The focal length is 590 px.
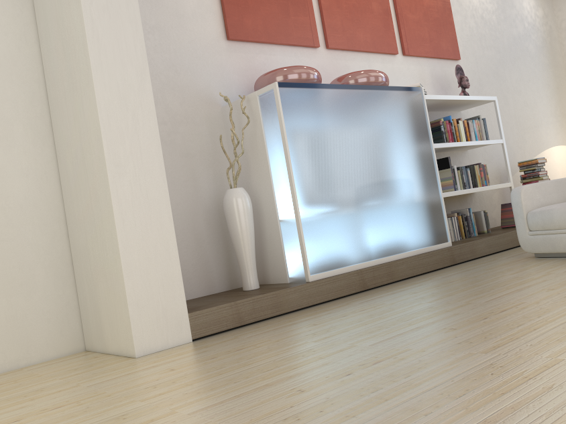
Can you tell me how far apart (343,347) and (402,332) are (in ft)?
1.00

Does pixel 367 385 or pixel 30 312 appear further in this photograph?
pixel 30 312

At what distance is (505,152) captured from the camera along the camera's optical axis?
6299mm

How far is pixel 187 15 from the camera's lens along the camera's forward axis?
14.8 ft

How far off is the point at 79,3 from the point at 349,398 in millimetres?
2577

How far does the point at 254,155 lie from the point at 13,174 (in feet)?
5.37

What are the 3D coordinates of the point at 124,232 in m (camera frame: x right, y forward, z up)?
(-0.86, 3.21, -0.11)

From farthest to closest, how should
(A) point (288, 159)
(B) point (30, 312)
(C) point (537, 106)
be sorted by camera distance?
1. (C) point (537, 106)
2. (A) point (288, 159)
3. (B) point (30, 312)

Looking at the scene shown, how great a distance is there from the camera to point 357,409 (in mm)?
1747

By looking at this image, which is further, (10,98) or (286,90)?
(286,90)

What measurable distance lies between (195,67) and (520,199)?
2.73m

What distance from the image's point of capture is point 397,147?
483cm

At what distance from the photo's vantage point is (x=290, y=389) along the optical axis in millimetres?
2078

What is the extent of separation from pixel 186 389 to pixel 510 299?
1740 millimetres

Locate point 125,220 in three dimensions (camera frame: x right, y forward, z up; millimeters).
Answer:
(-858, 3230, -47)

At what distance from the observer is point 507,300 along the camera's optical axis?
308 cm

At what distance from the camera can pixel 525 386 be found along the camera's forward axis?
1.71 metres

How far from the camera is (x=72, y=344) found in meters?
3.68

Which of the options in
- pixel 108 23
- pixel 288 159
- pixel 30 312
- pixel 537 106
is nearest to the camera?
pixel 108 23

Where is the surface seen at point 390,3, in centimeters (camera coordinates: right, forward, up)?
(111, 613, 216)

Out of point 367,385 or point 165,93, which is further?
point 165,93

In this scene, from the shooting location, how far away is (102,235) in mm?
3339

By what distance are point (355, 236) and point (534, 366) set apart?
254 centimetres
